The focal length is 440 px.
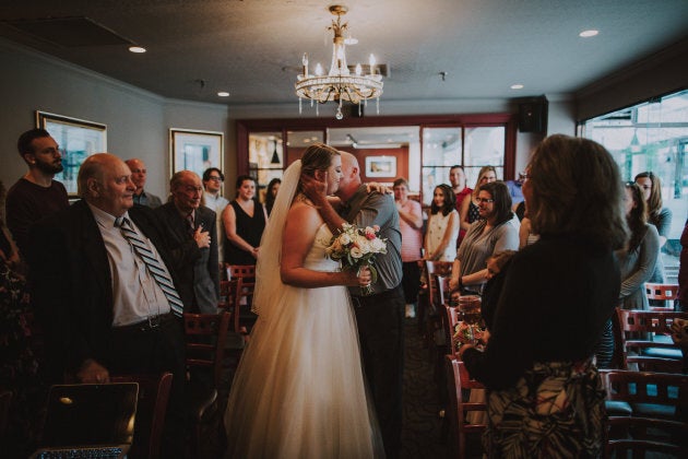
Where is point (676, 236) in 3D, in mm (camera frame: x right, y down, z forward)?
(4317, 92, 5750)

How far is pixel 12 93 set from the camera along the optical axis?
4910 mm

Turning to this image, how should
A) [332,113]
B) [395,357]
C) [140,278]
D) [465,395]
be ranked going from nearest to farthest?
[140,278] < [395,357] < [465,395] < [332,113]

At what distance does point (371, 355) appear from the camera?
2652 mm

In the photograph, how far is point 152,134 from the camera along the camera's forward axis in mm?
7633

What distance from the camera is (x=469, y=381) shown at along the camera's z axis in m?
1.92

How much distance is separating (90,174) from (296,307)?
117cm

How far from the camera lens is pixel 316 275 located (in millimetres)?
2244

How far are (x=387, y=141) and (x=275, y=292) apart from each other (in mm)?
11210

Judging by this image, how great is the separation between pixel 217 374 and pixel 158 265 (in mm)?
704

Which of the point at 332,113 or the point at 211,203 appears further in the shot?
the point at 332,113

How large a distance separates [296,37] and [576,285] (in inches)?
167

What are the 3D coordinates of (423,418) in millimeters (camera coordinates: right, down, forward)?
(589, 1402, 3297)

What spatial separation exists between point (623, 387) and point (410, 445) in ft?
5.25

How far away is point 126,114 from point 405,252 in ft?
16.1

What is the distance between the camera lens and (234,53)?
17.0 ft

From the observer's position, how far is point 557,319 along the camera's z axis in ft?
4.14

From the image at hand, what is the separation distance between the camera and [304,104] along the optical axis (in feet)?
27.0

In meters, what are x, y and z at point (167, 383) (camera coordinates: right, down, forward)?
(-0.59, 0.51, 1.48)

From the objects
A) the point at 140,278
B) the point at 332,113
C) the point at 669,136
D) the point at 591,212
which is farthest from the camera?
the point at 332,113

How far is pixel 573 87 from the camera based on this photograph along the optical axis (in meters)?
7.18

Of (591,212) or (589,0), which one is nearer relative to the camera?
(591,212)
